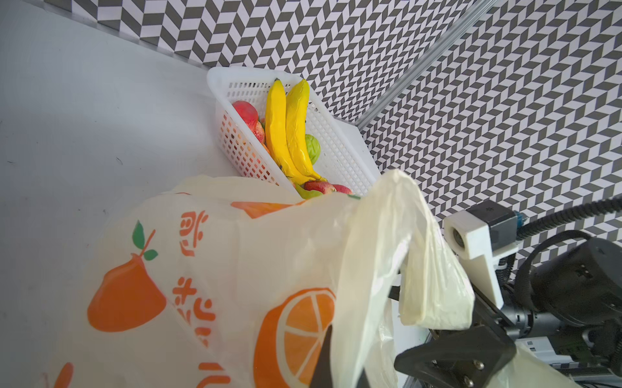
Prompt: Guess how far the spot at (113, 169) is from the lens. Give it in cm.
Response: It's 26.6 cm away.

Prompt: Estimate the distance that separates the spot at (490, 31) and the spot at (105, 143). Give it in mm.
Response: It comes to 941 mm.

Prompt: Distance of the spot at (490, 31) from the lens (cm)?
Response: About 65.0 cm from the camera.

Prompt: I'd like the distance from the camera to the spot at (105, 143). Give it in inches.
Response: Looks like 10.7 in.

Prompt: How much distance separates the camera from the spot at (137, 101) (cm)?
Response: Roughly 32.2 cm.

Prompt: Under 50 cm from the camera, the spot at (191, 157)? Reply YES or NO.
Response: YES.

